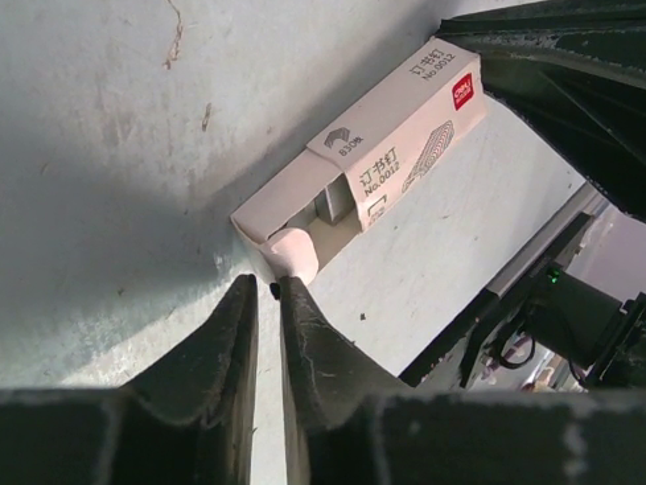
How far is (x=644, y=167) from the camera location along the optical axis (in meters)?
0.16

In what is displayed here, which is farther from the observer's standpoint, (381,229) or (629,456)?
(381,229)

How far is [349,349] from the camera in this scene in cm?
9.5

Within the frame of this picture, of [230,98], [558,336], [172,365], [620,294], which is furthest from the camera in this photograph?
[620,294]

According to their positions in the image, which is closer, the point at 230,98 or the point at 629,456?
the point at 629,456

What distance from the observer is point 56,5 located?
0.08 meters

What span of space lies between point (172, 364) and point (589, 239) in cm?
59.8

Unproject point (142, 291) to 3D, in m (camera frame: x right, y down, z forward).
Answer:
(-0.042, 0.011, 0.128)

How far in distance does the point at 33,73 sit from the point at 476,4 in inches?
5.90

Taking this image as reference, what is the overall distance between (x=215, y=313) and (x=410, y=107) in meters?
0.08

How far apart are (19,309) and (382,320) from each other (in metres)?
0.19

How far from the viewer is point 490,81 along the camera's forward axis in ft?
0.55

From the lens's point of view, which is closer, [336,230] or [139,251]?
[139,251]

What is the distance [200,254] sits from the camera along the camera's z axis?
0.14 m

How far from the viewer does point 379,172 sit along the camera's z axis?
151mm

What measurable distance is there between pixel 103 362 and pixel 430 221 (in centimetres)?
16.0

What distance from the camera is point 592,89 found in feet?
0.49

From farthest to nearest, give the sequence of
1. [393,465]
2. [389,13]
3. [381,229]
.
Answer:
1. [381,229]
2. [389,13]
3. [393,465]

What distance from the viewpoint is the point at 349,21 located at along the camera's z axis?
0.14m

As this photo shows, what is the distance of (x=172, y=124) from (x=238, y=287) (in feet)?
0.13

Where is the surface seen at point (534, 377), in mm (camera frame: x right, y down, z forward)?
(211, 135, 597)

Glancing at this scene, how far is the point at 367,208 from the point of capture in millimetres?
155

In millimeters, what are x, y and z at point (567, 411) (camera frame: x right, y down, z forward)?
(14, 10, 35)
